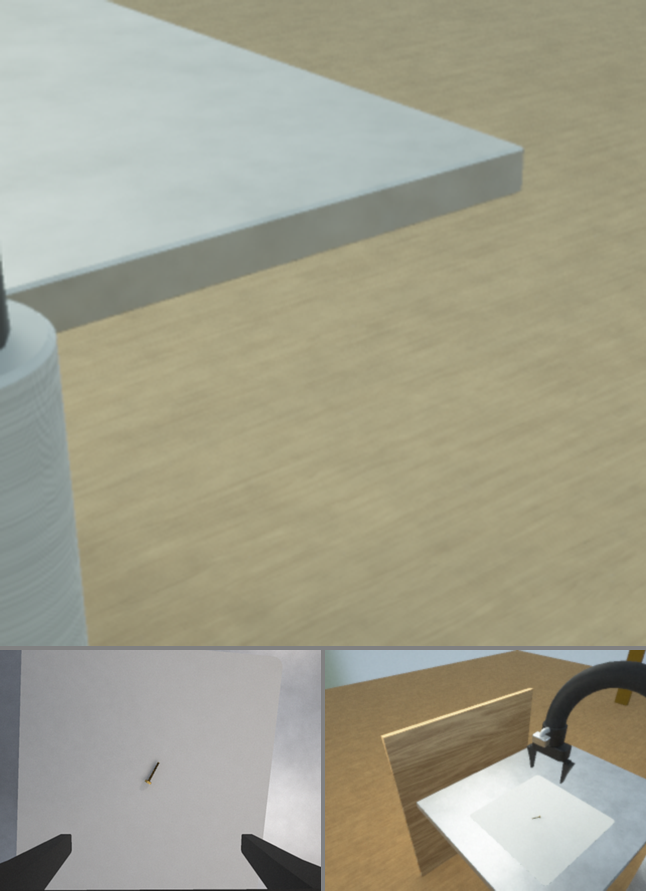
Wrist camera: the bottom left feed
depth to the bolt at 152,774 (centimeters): 30.4
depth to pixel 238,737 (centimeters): 30.9
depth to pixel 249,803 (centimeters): 31.8
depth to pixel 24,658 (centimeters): 29.3
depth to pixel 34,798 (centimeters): 30.9
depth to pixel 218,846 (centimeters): 32.2
